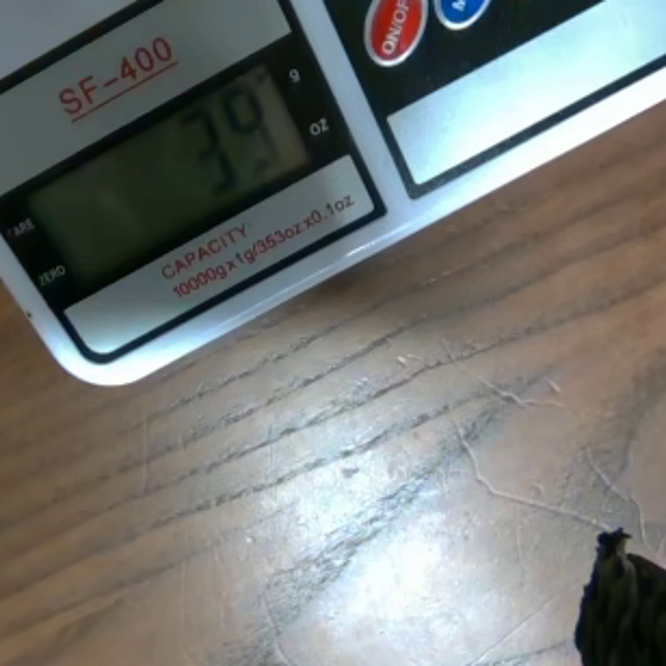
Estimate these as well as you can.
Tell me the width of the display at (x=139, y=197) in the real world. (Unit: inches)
Around 0.8 inches across.

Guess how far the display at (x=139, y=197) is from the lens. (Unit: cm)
Approximately 13.6 centimetres.

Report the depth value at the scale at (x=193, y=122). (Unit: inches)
Close to 5.2 inches.

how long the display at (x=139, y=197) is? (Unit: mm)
close to 51 millimetres

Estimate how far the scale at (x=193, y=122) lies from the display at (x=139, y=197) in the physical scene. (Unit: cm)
Roughly 1.8 centimetres in a straight line.

